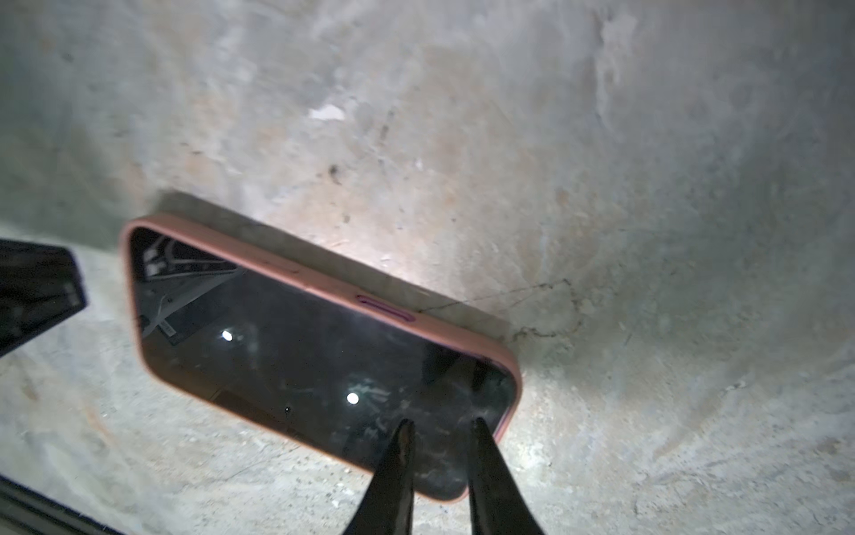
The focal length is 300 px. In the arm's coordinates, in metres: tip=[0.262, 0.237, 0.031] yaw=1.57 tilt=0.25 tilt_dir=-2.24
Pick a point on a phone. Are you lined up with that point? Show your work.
Phone: pixel (301, 366)
Spot straight below the gripper: (444, 400)
Offset right in the image ≈ -0.056 m
Offset up in the image ≈ 0.006 m
Image right, in the arm's axes = (cos(yaw), sin(yaw)) = (cos(1.57), sin(1.57)) = (0.001, 1.000)
Image up, in the arm's axes = (-sin(yaw), cos(yaw)) = (-1.000, 0.001)
Move = offset right × image right + offset up × image up = -0.056 × (0.001, 1.000) + 0.006 × (-1.000, 0.001) = (-0.006, -0.056) m
New position = tip + move = (0.262, 0.237) + (-0.006, -0.056) = (0.256, 0.181) m
Length of the move = √((-0.006)² + (-0.056)²) = 0.056 m
Lined up (within 0.02 m)? 0.056 ≥ 0.02, so no
